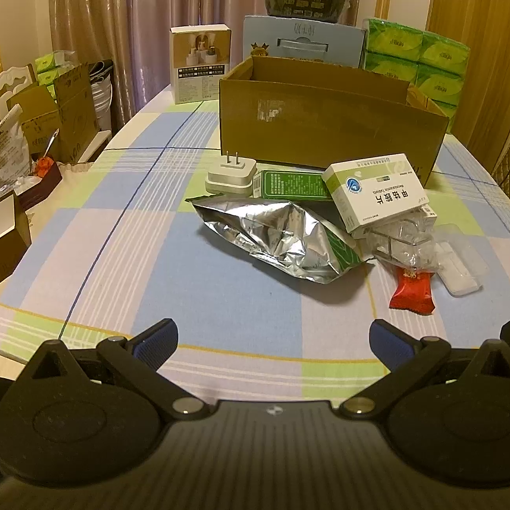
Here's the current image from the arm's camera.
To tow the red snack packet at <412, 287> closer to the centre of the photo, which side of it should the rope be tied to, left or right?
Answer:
left
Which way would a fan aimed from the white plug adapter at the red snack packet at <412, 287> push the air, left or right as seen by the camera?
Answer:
right
